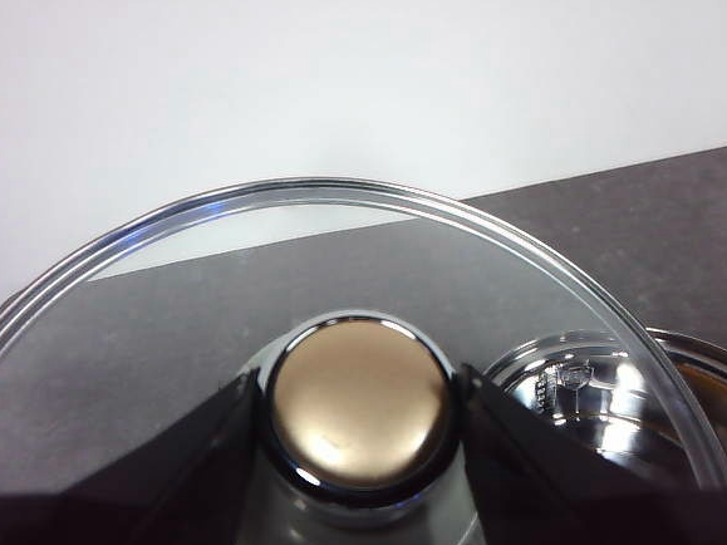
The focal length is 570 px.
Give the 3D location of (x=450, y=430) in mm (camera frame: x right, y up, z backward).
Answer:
(17, -30, -111)

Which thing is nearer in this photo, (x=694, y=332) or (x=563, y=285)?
(x=563, y=285)

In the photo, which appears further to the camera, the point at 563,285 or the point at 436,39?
the point at 436,39

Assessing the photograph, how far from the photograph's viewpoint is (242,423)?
4.36 inches

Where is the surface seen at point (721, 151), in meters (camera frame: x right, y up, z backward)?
(0.547, 0.186, -0.881)

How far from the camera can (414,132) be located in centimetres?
80.2

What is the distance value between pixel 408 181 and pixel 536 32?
25.8 centimetres

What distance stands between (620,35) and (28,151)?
79.2 centimetres

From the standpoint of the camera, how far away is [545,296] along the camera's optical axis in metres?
0.695

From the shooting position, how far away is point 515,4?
0.714m

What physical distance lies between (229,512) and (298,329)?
0.038 metres

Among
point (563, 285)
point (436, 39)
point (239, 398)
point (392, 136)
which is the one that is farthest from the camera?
point (392, 136)

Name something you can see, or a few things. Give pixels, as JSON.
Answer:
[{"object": "glass lid", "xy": [324, 258]}]

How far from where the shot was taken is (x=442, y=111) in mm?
788

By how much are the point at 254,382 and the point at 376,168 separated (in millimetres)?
729

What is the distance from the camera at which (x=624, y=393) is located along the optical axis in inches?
17.41

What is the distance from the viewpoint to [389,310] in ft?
2.371

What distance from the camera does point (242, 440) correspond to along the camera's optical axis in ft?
0.366
